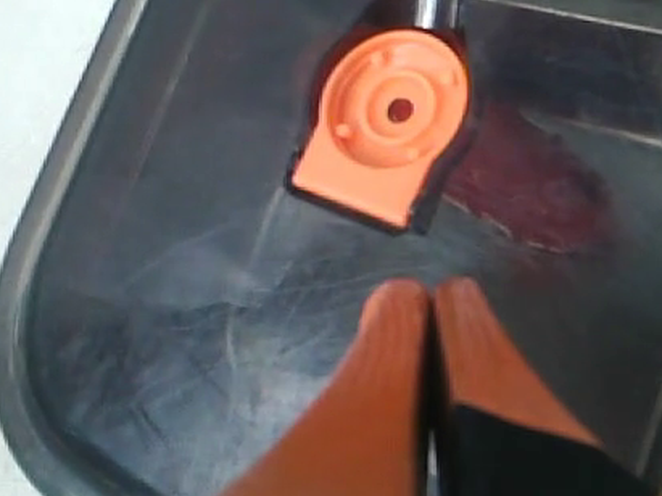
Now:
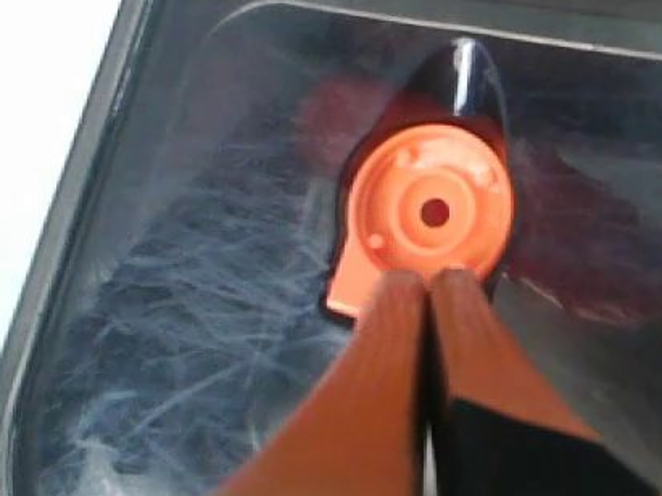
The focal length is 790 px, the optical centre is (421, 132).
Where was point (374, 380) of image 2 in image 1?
on the gripper
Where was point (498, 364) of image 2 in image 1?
on the gripper
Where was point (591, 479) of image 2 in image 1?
on the gripper
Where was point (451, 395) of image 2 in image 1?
on the gripper
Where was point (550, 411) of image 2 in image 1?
on the gripper
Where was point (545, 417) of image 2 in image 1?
on the gripper
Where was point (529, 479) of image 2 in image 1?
on the gripper
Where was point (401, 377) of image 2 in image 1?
on the gripper
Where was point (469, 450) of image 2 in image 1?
on the gripper
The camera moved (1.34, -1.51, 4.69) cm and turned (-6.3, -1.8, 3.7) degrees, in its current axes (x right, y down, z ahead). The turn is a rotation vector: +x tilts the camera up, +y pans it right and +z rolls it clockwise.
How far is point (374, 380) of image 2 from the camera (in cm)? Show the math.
In image 1: it moves with the camera, so can't triangulate
Depth by eye ≈ 8.7 cm
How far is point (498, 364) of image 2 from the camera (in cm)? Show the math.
In image 1: it moves with the camera, so can't triangulate
Depth by eye ≈ 9.0 cm
